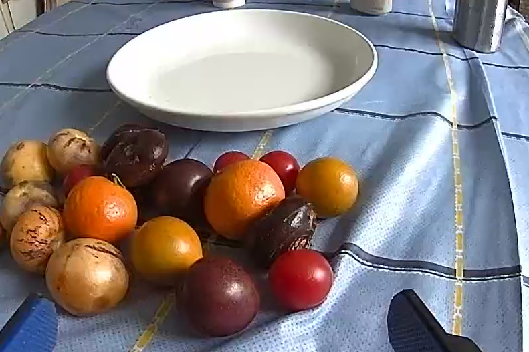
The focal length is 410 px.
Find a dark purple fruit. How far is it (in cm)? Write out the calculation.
Position in the image: (216, 292)
Opposite edges: (189, 268), (247, 325)
Apparent size = sqrt((247 - 189)**2 + (325 - 268)**2) = 81 px
Actual size ~ 3.8 cm
Depth = focal length * actual size / apparent size = 410 * 3.8 / 81 = 19.2 cm
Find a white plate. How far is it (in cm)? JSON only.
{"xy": [246, 69], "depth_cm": 40.9}
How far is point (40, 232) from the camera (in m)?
0.22
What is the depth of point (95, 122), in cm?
37.2
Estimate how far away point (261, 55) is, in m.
0.43
